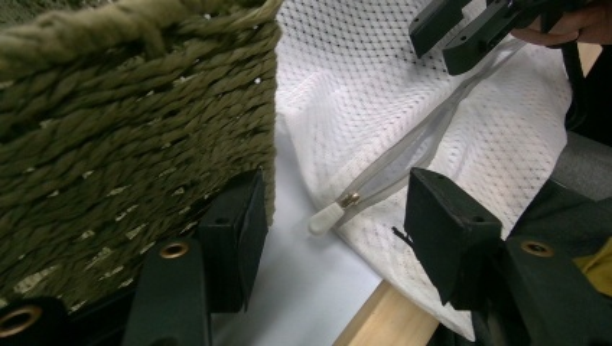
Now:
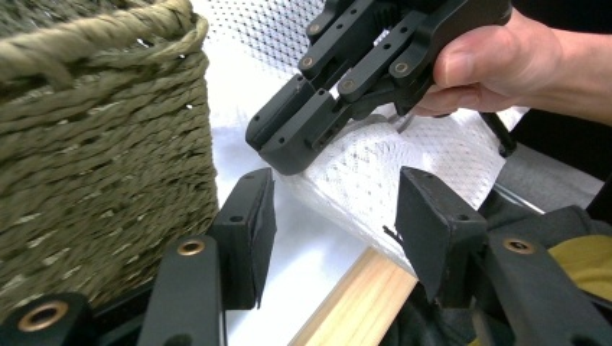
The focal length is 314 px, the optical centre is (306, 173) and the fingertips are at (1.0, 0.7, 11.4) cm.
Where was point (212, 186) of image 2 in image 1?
[272, 166]
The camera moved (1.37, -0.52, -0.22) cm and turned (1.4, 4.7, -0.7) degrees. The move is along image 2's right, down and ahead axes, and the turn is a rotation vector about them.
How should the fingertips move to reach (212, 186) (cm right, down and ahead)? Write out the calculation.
Same point in image 1: (272, 166)
Lens distortion: small
With the camera's turn undone = (272, 166) rotated by (-1.4, -4.7, 0.7) degrees = (246, 173)
Parallax in x = 246 − 212 = 34 px
Pixels from centre = 246 − 306 = -60 px
Depth = (focal length × move right − pixels from centre × move ahead) ÷ parallax = (314 × 1.37 − (-60) × (-0.22)) ÷ 34 = (430.18 − 13.2) ÷ 34 = 416.98 ÷ 34 = 12.3 cm
Right of the camera = (x − centre x) × depth ÷ focal length = (212 − 306) × 12.3 ÷ 314 = -3.7 cm
Down from the camera = (y − centre y) × depth ÷ focal length = (186 − 173) × 12.3 ÷ 314 = 0.5 cm
From the fingertips = (right, down, depth) − fingertips = (-3.7, 0.5, 12.3) − (1.0, 0.7, 11.4) = (-4.7, -0.2, 0.9) cm
If I closed now, would that point be between the fingertips? maybe
